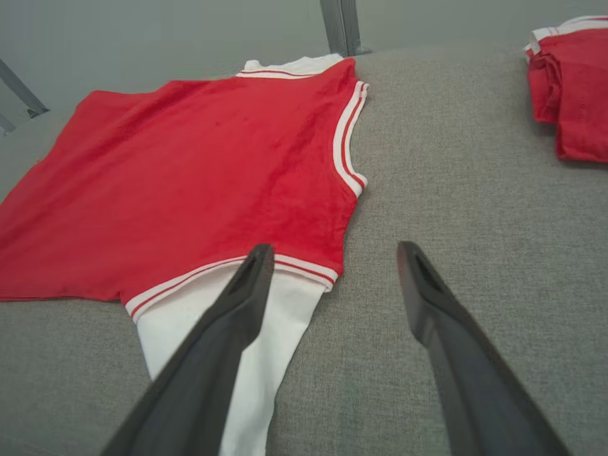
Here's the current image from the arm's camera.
Find the distance between pixel (411, 123) and the camera. Report lengths in mm. No need to be exact. Tell me briefly. Close to 272 millimetres.
Camera-to-pixel (208, 242) range? Report lengths in mm. No need to be exact. Tell me briefly. Somewhere near 235 millimetres.
Need depth of pixel (456, 419) from the camera. Report lengths in mm. No need to be exact. Tell me briefly. Looks like 61 millimetres.
